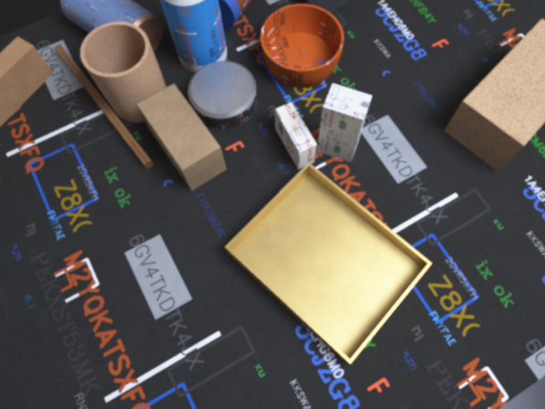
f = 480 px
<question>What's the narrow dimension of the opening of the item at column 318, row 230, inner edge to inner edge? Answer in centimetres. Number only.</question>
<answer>13.4</answer>
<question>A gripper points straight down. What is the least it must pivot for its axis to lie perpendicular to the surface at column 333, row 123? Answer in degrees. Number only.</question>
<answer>90</answer>
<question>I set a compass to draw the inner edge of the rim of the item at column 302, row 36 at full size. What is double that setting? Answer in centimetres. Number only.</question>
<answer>10.0</answer>
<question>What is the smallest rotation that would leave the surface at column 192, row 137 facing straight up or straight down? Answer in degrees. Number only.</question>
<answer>0</answer>
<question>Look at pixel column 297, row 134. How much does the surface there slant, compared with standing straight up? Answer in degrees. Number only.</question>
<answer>90</answer>
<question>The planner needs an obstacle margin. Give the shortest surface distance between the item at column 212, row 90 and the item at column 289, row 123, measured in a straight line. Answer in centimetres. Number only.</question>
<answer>3.5</answer>
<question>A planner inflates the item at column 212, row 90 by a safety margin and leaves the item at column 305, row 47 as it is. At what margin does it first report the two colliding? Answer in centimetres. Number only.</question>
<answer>2.6</answer>
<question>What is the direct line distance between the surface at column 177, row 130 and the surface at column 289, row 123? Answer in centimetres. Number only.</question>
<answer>12.8</answer>
